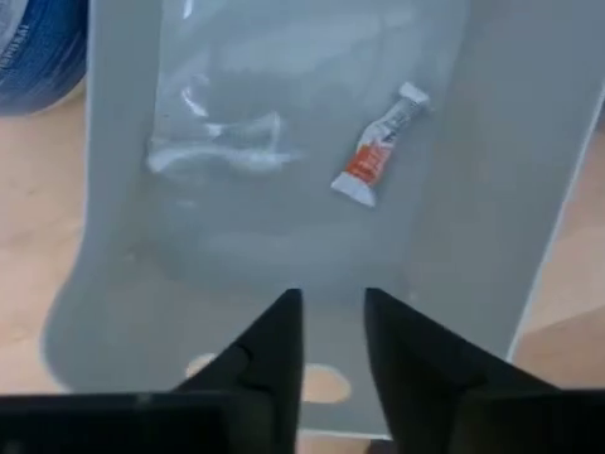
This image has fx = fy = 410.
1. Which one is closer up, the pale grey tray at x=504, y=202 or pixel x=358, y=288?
the pale grey tray at x=504, y=202
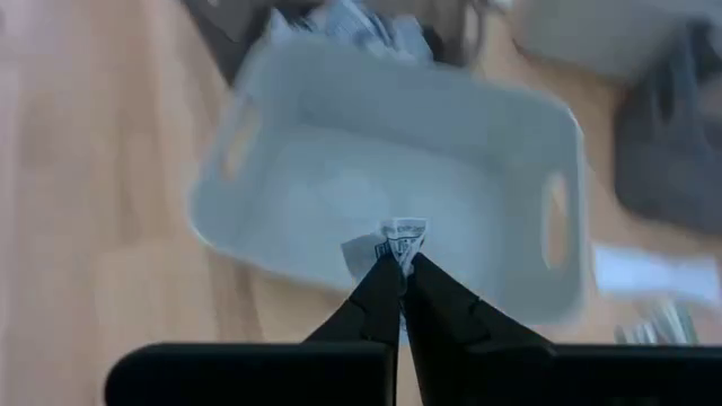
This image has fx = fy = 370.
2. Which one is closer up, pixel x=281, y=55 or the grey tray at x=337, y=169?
pixel x=281, y=55
